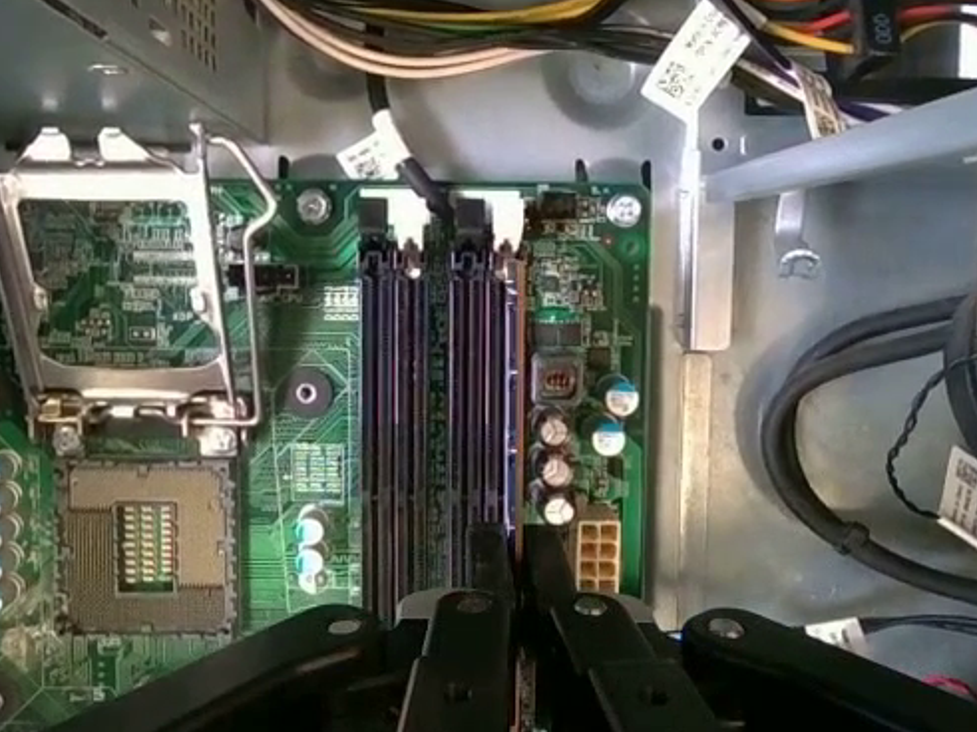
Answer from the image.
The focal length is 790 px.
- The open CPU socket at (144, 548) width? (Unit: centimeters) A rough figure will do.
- 4 centimeters
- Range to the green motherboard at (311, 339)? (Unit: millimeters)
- 184 millimeters
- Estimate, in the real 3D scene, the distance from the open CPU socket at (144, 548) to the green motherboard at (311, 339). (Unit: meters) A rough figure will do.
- 0.06 meters
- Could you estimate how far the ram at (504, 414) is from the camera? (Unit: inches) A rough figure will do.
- 7 inches
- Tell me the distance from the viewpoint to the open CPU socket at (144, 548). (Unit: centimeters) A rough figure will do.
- 19 centimeters
